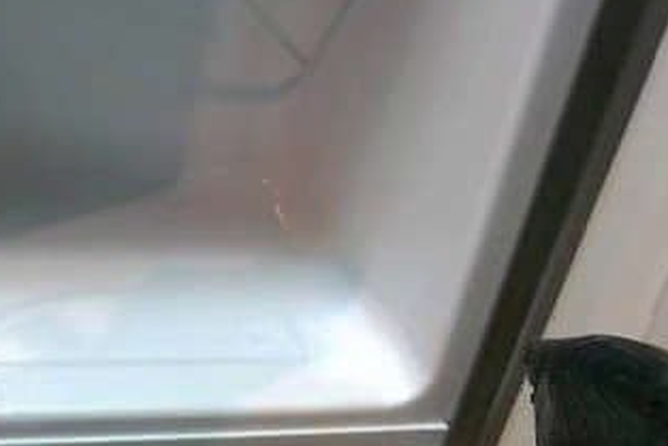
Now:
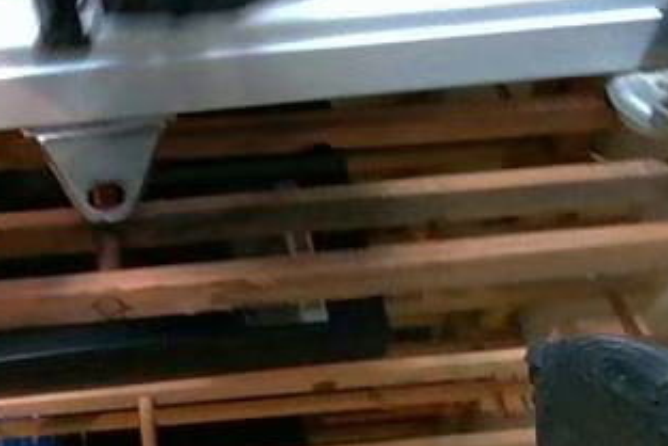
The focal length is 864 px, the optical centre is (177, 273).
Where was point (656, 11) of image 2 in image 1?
[443, 423]
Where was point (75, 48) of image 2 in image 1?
out of view
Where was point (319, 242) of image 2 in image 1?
out of view
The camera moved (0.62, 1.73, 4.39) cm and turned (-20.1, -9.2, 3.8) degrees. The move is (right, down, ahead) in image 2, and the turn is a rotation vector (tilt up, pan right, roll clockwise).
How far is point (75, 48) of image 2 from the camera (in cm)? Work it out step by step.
Same point in image 1: out of view, so can't triangulate
Estimated depth ≈ 25.8 cm
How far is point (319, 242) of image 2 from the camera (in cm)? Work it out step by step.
Same point in image 1: out of view, so can't triangulate
Estimated depth ≈ 27.7 cm
